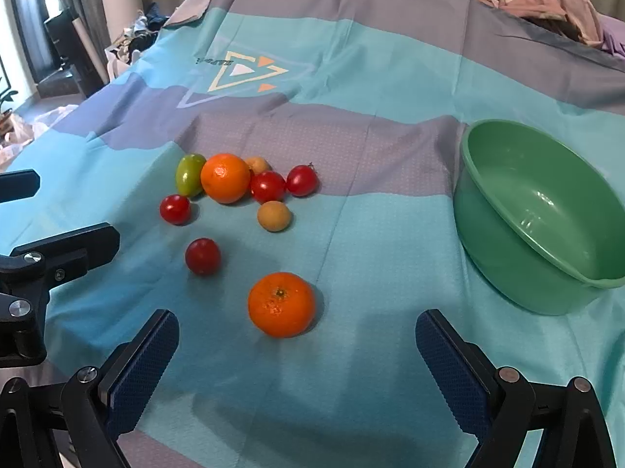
Between the green bowl at (544,227) and the dark red tomato at (203,256), the one lying at greater depth is the green bowl.
To fit around the tan round fruit at (274,214), the fingers should spread 1.0 inches.
